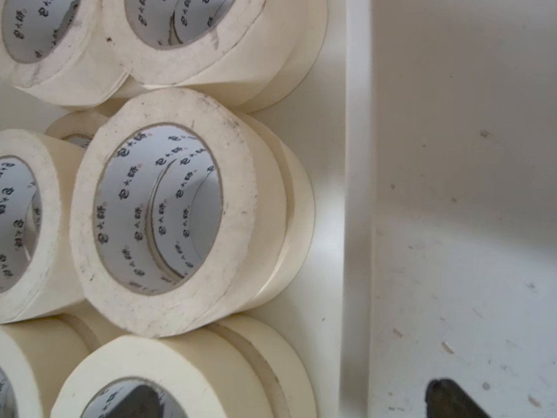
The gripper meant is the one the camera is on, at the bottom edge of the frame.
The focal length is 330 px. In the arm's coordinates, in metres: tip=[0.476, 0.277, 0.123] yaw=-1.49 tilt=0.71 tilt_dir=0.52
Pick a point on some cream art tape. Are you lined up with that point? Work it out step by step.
Cream art tape: at (3, 367)
Going straight down, the gripper lands at: (349, 341)
Gap right in the image: about -0.181 m
Gap up in the image: about -0.013 m
Image right, in the arm's axes = (cos(yaw), sin(yaw)) = (cos(-1.49), sin(-1.49)) = (0.081, -0.997)
Image up, in the arm's axes = (-sin(yaw), cos(yaw)) = (0.997, 0.081)
Move = gap right * image right + gap up * image up = -0.181 * (0.081, -0.997) + (-0.013) * (0.997, 0.081) = (-0.028, 0.179) m
New position = tip + move = (0.476, 0.277) + (-0.028, 0.179) = (0.448, 0.456) m
Distance to move = sqrt((-0.028)^2 + 0.179^2) = 0.181 m
Lined up (within 0.02 m)? 0.181 >= 0.02, so no
